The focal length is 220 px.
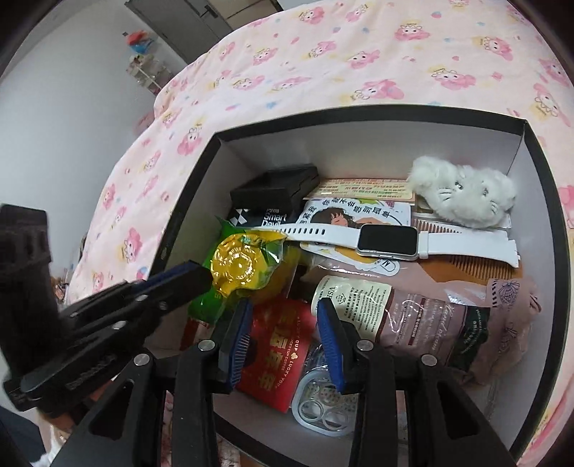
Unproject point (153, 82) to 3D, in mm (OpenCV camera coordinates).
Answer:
(-1360, -1699, 1526)

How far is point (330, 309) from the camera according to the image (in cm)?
10.8

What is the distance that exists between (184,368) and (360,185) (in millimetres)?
196

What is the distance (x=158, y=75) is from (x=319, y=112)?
257.7 cm

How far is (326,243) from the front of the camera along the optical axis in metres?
0.161

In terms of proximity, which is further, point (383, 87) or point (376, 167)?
point (383, 87)

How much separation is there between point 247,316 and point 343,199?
0.424 feet

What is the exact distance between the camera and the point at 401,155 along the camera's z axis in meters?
0.157

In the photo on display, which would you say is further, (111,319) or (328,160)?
(328,160)

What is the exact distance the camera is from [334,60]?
0.350 metres

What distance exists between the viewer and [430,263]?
122 millimetres

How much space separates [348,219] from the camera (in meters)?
0.168

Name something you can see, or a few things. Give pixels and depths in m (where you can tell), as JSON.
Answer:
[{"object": "pink cartoon-print quilt", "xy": [358, 54]}, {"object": "white plush", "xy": [462, 194], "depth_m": 0.115}, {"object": "pink pouch", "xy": [430, 319], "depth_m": 0.104}, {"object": "small clear case", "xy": [319, 406]}, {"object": "red packet", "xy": [276, 352], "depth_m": 0.155}, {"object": "white smartwatch", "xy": [387, 238], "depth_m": 0.139}]

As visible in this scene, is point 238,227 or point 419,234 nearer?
point 419,234

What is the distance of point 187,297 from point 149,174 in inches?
21.87

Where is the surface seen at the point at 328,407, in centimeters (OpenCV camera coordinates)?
(3.1, 11.1, 12.0)

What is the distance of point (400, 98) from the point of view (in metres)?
0.233

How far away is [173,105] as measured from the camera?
0.632m
